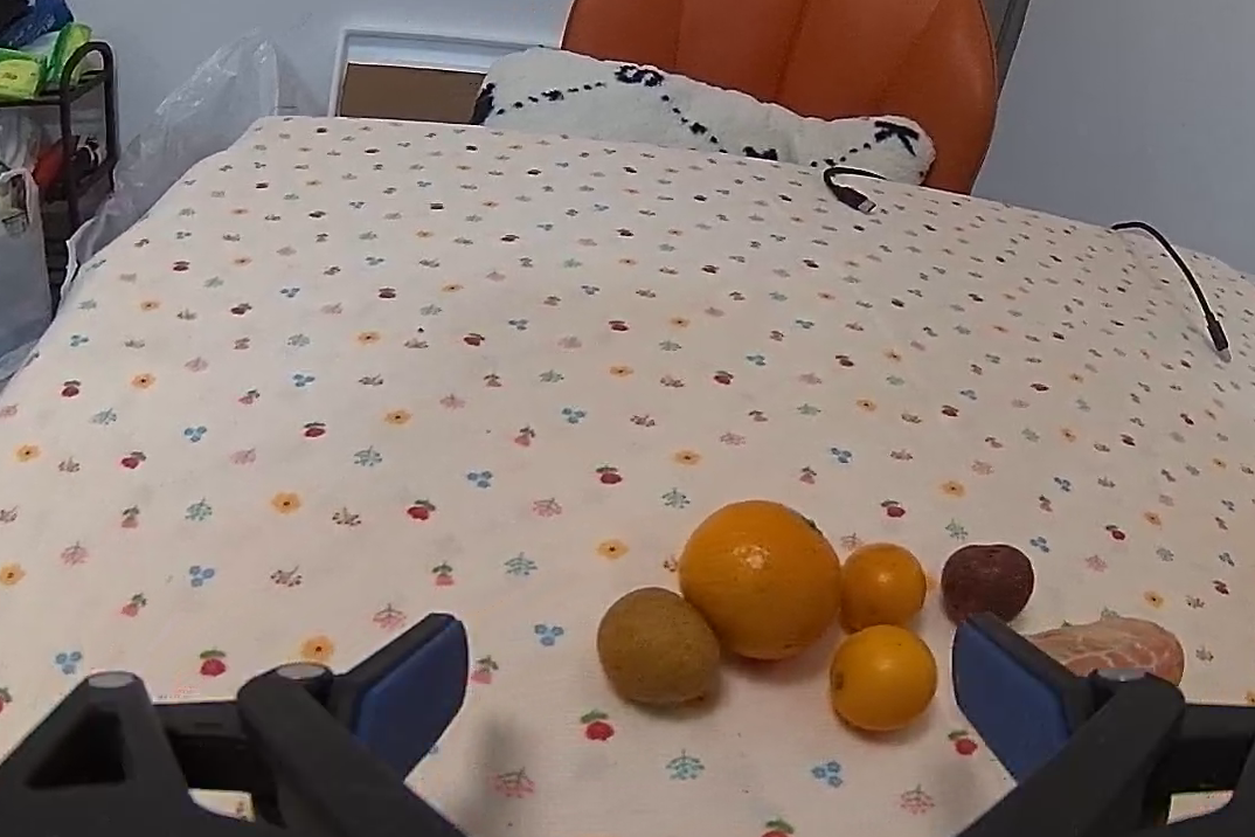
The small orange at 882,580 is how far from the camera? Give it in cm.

approx. 21.4 cm

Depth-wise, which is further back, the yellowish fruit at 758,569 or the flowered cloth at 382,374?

the flowered cloth

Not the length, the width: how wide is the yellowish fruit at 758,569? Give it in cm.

approx. 3.3 cm

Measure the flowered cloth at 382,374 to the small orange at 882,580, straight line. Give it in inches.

approx. 6.6 in

